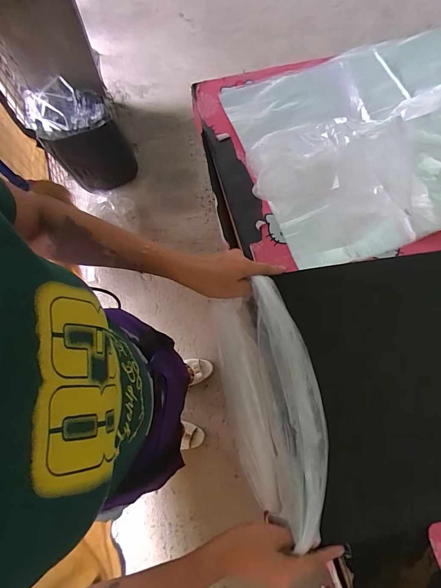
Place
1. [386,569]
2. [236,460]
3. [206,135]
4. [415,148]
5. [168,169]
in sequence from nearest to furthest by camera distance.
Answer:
[386,569] → [415,148] → [206,135] → [236,460] → [168,169]

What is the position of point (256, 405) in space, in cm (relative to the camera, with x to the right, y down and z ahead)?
(5.1, 15.7, 48.1)

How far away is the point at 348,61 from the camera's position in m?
0.75

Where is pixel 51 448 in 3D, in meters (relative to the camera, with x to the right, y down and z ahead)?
(-0.119, 0.109, 0.241)

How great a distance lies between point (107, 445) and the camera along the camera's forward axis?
0.958 feet

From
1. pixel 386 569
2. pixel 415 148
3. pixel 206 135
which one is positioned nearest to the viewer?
pixel 386 569

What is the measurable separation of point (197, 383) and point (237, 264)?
105.6cm

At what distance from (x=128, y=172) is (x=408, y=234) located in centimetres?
122.7

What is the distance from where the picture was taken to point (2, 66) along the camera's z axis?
1.31 meters

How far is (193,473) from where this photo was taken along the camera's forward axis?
52.97 inches

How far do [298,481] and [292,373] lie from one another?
0.453 ft

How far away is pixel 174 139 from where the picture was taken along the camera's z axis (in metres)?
1.87

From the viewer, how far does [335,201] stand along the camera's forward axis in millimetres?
643

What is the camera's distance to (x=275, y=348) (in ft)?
1.60

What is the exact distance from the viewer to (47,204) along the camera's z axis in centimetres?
44.3

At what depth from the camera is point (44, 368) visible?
24.8 cm

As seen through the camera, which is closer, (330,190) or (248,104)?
(330,190)

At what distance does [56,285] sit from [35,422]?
0.343 ft

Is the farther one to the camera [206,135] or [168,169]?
[168,169]

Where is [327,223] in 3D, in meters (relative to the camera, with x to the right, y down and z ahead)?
(0.200, -0.132, 0.639)

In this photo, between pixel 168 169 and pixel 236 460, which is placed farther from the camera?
pixel 168 169

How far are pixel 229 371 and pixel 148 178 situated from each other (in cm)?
156.9

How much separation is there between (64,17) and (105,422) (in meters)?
1.51
